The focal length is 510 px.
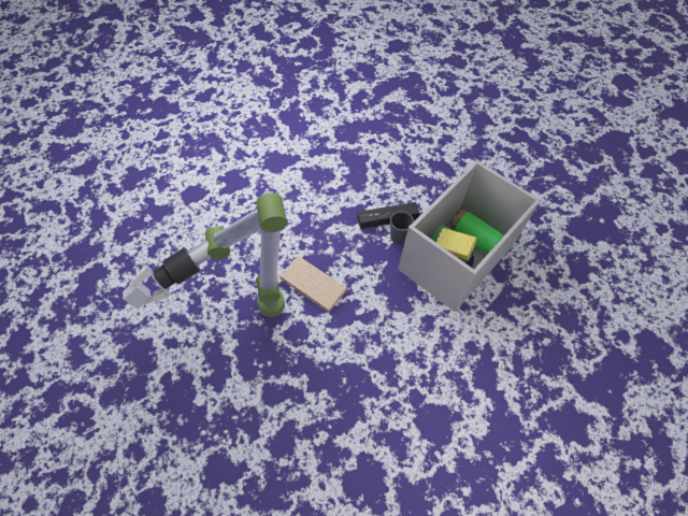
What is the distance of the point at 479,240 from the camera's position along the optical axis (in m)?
1.475

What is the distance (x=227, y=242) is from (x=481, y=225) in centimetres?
73.8

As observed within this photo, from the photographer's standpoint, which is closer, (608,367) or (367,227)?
(608,367)

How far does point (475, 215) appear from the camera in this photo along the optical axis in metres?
1.556

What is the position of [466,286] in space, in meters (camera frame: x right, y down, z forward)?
(0.306, 0.071, 1.293)

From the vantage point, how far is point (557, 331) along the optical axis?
1402 millimetres

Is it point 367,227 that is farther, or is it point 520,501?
point 367,227

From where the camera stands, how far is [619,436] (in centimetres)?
126.8

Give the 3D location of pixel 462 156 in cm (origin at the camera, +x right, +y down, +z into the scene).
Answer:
(39.3, -33.8, 170.9)

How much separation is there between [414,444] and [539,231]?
0.751 metres

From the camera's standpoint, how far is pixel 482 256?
1.511 meters

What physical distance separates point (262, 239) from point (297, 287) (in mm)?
347

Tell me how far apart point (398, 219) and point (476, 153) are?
0.427 metres

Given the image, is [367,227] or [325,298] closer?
[325,298]

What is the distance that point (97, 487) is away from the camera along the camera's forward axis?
3.809 ft

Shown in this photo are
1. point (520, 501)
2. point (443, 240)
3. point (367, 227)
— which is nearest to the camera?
point (520, 501)

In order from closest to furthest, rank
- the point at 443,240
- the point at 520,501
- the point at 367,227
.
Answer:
1. the point at 520,501
2. the point at 443,240
3. the point at 367,227

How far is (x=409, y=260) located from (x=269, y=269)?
414 millimetres

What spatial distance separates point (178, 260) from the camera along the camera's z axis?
1178mm

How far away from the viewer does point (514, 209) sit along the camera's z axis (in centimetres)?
142.5

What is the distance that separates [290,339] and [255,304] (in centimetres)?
14.5

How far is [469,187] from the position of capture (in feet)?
4.896

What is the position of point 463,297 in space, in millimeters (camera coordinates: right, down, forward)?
(316, 104, 1360)
